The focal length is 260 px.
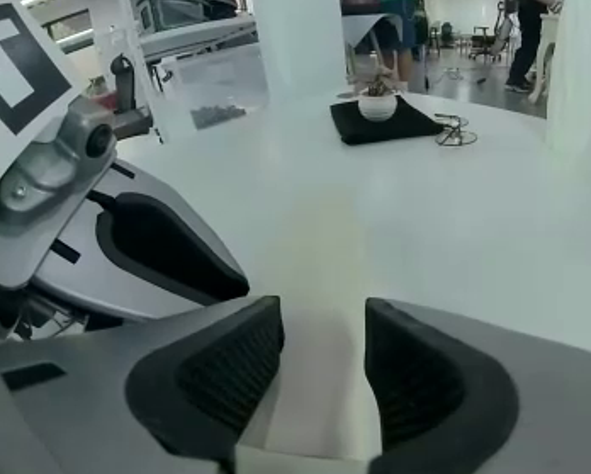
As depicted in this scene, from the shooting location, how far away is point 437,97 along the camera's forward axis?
1.398 ft

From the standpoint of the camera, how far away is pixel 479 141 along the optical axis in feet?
0.881

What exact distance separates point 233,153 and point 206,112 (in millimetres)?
800

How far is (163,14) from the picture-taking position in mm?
670

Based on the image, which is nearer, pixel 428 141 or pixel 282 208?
pixel 282 208

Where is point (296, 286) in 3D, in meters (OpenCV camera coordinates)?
(0.000, 0.034, 0.178)

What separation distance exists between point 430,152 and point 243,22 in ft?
3.166

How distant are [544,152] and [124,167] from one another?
42.4 centimetres

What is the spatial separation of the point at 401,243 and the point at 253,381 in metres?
0.139

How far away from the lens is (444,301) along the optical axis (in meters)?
0.143

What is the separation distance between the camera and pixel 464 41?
122.22 inches

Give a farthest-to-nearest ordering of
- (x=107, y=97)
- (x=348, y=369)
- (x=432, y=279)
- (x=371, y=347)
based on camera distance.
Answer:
(x=107, y=97) > (x=432, y=279) > (x=348, y=369) > (x=371, y=347)

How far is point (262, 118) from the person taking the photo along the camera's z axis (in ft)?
1.644

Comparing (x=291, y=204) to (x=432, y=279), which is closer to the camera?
(x=432, y=279)

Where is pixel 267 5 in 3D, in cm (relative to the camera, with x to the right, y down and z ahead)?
(-11.5, -75.0, 63.5)

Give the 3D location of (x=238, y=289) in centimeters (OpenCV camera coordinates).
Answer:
(-3.5, 3.3, 16.1)

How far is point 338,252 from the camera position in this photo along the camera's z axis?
19.3 cm

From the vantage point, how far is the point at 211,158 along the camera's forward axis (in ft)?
1.255

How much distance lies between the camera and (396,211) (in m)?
0.211

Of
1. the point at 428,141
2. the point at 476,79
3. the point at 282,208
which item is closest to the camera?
the point at 282,208

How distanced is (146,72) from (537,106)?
108.46 inches

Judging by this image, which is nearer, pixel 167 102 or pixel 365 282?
pixel 365 282

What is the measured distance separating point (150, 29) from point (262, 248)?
1.091 meters
